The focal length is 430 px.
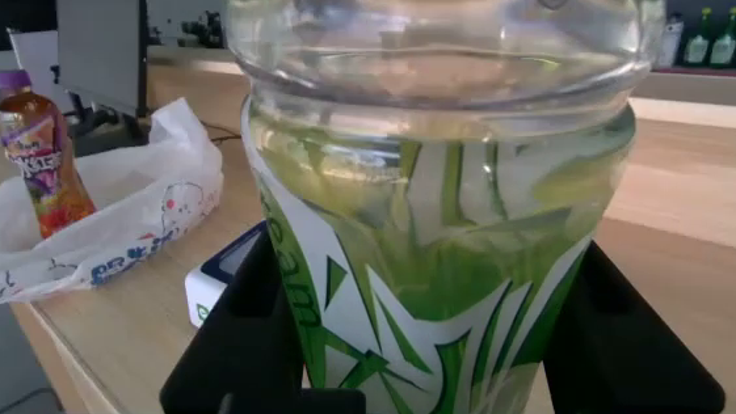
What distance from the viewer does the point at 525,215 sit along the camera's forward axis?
67 millimetres

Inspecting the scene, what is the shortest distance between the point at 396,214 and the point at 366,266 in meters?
0.011

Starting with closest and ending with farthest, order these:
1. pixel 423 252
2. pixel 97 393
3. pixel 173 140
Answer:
pixel 423 252 < pixel 97 393 < pixel 173 140

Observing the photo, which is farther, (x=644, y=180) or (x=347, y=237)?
(x=644, y=180)

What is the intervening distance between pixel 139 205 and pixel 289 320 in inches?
19.00

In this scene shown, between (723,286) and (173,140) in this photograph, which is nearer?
(723,286)

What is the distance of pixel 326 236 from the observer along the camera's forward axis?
0.233ft

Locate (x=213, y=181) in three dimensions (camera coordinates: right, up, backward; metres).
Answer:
(-0.201, 0.033, -0.565)

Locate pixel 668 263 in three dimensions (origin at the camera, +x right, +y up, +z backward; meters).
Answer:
(0.301, -0.057, -0.417)

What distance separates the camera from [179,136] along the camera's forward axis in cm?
60.2

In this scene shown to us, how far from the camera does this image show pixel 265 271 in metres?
0.094

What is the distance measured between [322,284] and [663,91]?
1.449 feet

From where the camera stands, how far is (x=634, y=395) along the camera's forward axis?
0.062 m

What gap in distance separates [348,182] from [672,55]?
75.33 inches

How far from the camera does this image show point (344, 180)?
0.066m

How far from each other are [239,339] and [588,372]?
60 mm

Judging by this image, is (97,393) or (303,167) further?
(97,393)

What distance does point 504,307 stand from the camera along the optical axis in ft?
0.238

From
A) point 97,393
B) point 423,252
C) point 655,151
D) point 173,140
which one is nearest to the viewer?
point 423,252

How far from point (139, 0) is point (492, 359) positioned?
0.811 meters

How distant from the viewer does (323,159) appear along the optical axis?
0.222ft

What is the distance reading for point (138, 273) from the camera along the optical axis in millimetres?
497

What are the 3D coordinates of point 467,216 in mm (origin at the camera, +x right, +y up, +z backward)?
(15, -2, -65)
